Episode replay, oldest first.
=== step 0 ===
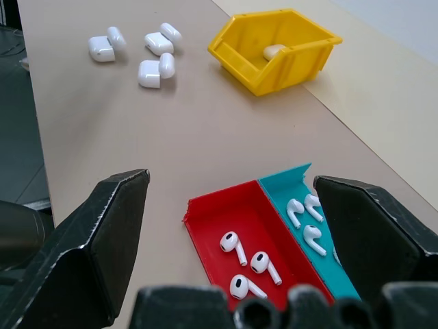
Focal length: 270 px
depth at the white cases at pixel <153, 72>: 37 centimetres
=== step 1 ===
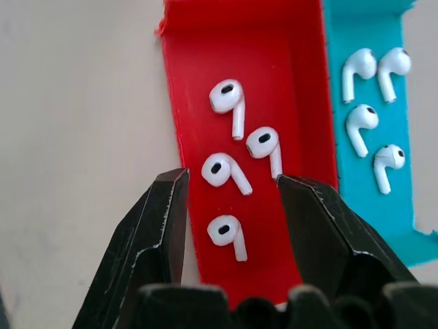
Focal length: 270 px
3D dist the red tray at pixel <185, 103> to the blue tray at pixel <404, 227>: 16 centimetres
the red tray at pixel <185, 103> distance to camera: 14 centimetres
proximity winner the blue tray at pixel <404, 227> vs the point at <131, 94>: The point at <131, 94>
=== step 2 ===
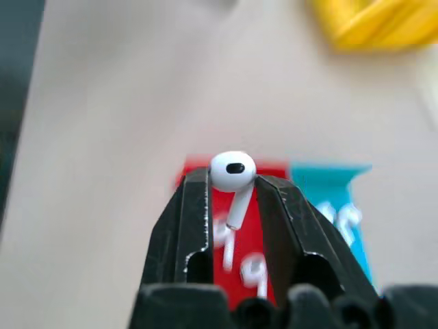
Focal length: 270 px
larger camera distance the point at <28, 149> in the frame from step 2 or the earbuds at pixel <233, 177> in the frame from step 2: The point at <28, 149> in the frame from step 2
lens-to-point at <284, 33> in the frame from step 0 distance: 47 centimetres
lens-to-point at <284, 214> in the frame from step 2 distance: 7 centimetres
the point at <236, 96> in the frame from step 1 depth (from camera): 14 centimetres
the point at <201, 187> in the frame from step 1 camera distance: 15 centimetres
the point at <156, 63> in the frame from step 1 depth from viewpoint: 14 centimetres
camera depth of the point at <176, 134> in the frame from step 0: 33 centimetres
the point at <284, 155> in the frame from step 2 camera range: 24 centimetres
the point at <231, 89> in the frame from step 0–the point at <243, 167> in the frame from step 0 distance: 15 centimetres
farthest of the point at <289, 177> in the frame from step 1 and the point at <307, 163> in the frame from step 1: The point at <307, 163> in the frame from step 1
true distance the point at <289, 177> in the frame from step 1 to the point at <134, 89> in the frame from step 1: 9 centimetres
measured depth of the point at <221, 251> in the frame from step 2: 19 centimetres
